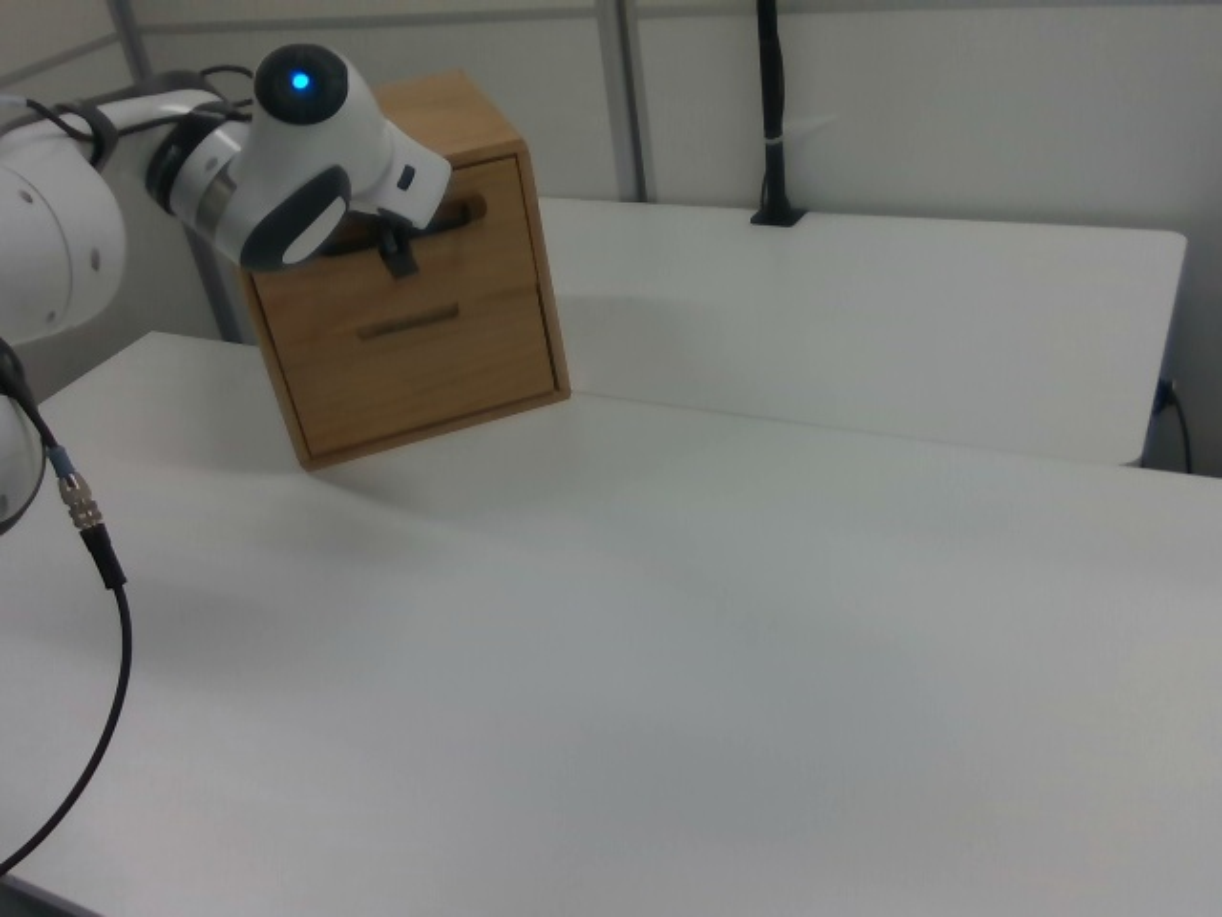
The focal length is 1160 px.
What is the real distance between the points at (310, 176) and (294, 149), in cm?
2.9
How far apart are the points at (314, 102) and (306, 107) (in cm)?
0.7
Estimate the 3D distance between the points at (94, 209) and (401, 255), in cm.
42.5
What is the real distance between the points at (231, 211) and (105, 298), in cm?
17.7
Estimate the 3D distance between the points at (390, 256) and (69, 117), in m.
0.348
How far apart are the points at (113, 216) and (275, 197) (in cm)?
17.9
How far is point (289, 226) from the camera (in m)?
0.914
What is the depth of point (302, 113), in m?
0.873
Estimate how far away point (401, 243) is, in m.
1.115
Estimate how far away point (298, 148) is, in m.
0.885
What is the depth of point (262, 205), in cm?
90.0
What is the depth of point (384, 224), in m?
1.121
